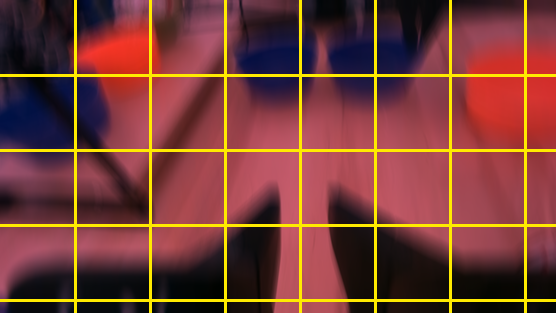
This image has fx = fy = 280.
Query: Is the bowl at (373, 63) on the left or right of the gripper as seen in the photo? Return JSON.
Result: {"value": "right"}
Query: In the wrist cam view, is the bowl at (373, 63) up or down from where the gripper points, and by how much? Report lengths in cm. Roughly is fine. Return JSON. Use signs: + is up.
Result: {"up_cm": 5}
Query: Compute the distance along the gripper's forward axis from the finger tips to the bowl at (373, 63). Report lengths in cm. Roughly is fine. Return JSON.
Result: {"value_cm": 35}
